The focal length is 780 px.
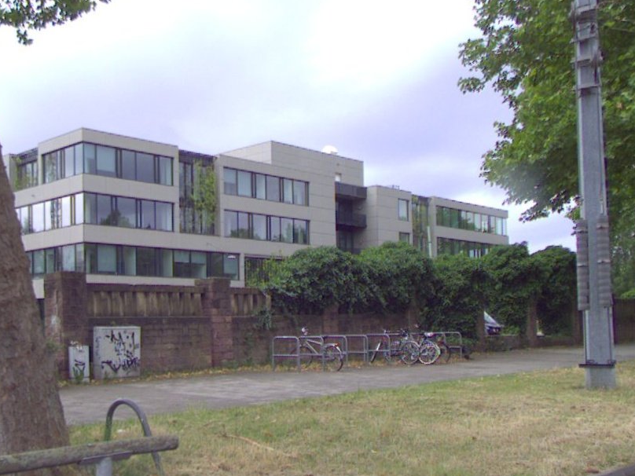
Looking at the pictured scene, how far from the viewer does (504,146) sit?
21.6 meters

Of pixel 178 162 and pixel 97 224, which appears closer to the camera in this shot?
pixel 97 224

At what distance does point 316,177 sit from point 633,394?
67524 mm

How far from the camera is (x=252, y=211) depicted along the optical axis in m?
73.1

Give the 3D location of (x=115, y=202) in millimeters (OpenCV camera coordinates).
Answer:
(-15830, -2781, 60250)

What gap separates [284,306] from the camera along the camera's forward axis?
22.7 m

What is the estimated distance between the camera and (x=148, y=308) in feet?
61.8

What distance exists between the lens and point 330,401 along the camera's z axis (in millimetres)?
13242

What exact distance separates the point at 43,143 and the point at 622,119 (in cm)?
5153

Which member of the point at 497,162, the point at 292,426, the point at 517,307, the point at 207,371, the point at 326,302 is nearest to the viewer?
the point at 292,426

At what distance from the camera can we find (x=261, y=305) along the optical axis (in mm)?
21949

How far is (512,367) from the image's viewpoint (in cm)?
2182

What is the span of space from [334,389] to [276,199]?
60764 millimetres

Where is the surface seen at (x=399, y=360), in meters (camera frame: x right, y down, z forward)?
(2.42, 3.56, 24.30)

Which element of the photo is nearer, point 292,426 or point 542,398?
point 292,426

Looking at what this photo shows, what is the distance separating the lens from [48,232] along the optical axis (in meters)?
60.4

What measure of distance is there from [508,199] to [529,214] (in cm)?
71

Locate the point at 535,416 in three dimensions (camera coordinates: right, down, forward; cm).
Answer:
(279, 226, 1075)

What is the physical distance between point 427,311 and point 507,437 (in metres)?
19.2

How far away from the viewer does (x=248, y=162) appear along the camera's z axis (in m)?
73.0

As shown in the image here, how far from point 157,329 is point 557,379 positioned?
892 centimetres

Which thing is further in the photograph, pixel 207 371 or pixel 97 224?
pixel 97 224

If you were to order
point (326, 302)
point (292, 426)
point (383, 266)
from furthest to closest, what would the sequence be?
point (383, 266) > point (326, 302) > point (292, 426)
